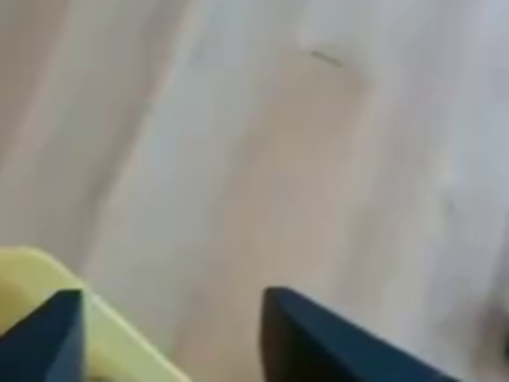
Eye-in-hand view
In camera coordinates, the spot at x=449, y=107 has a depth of thirty-four centimetres.
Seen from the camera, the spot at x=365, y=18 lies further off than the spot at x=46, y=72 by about seven centimetres.
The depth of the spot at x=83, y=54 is twenty-seven centimetres.
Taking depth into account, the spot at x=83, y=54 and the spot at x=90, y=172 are five centimetres apart.
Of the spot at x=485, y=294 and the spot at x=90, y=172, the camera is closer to the spot at x=90, y=172.
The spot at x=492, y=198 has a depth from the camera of thirty-five centimetres.
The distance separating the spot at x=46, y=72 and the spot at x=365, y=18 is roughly fifteen centimetres.
